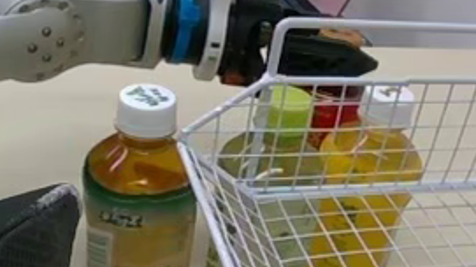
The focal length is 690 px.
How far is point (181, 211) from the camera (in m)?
0.37
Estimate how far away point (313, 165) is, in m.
0.38
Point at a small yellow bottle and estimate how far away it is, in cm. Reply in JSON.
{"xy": [371, 151], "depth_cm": 38.1}
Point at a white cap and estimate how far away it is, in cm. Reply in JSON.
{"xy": [148, 108], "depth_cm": 34.1}
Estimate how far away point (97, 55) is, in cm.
39.1
